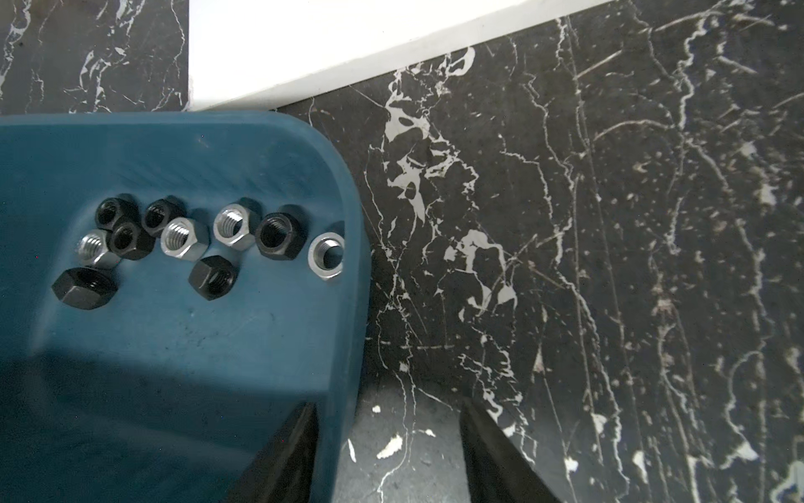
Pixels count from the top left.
The gripper must shift which way to line up with the gripped nut at (280, 234), left or right? Answer: Left, that's it.
How much more forward travel do the fingers need to be level with the black nut at (213, 275)? Answer: 0.078 m more.
Which way should I jog the tool to line it up with the black nut at (213, 275), left or right? Answer: For the black nut at (213, 275), it's left.
move needed by the fingertips to reach the silver nut at (185, 234), gripper frame Answer: Move the gripper 0.131 m to the left, 0.019 m up and 0.101 m forward.
Approach-axis distance from fingertips to the gripped nut at (280, 234), please. Answer: 0.091 m from the fingertips.
How should the TCP move vertically in its camera image, up or down, to point straight at the gripped nut at (280, 234)? Answer: Up, in the camera frame.
